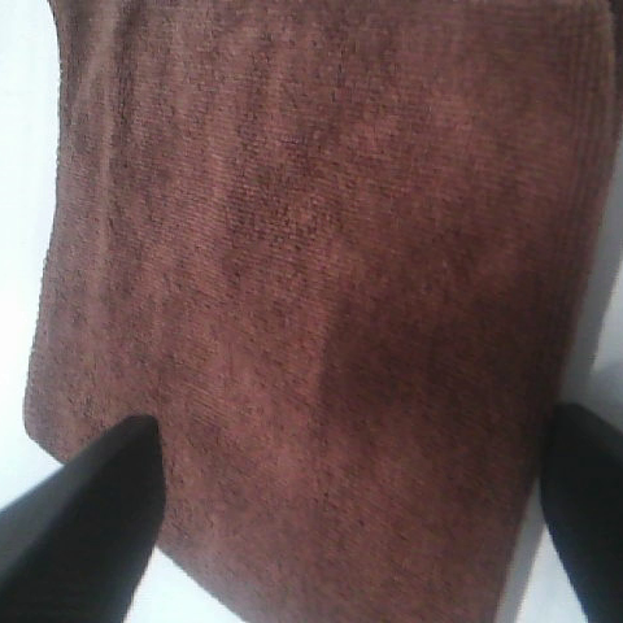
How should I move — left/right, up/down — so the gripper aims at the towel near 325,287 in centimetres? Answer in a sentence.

The in-plane displacement between the gripper axis and the towel near 325,287 amounts to 0.5 cm to the left and 2.4 cm up.

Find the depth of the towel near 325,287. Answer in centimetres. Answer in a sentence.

The estimated depth of the towel near 325,287 from the camera is 13.6 cm.

